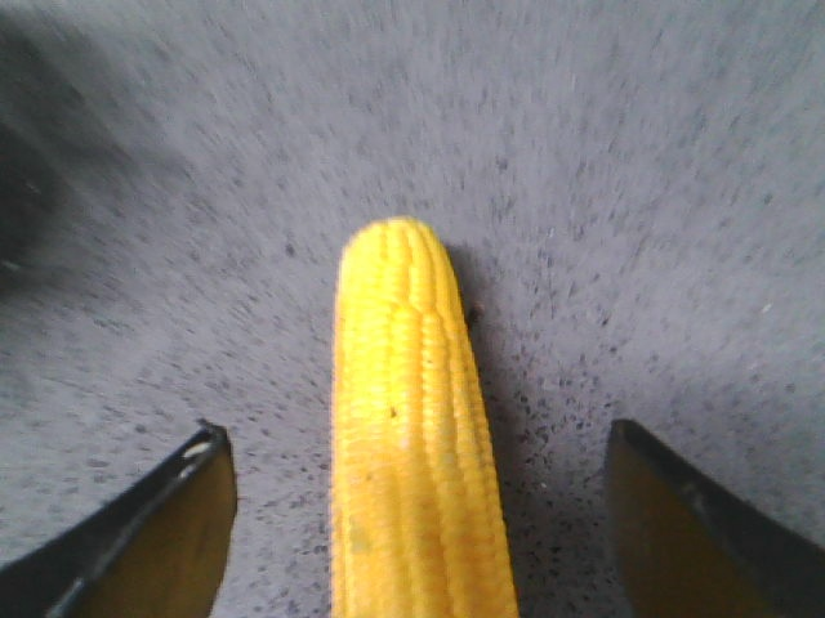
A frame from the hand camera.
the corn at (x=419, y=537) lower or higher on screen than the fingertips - Lower.
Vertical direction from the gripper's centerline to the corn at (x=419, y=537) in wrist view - Down.
